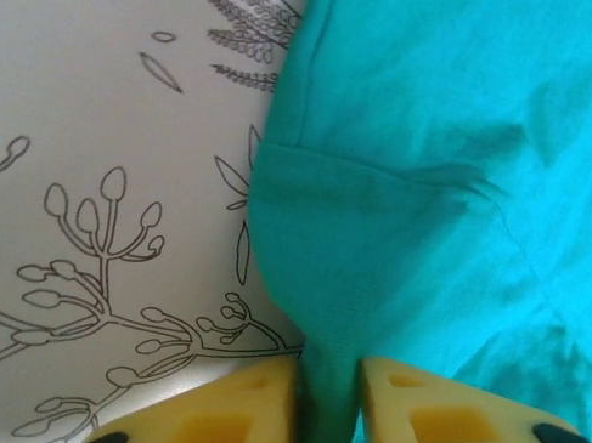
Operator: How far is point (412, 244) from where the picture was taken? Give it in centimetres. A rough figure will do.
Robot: 10cm.
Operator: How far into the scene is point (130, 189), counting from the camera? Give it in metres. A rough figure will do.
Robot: 0.09m.
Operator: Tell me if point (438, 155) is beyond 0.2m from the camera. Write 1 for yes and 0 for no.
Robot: 0
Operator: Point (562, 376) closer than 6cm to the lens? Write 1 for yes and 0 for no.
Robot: 0
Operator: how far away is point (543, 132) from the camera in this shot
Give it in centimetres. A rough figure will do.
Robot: 12cm.
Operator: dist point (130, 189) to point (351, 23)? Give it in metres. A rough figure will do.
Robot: 0.05m.
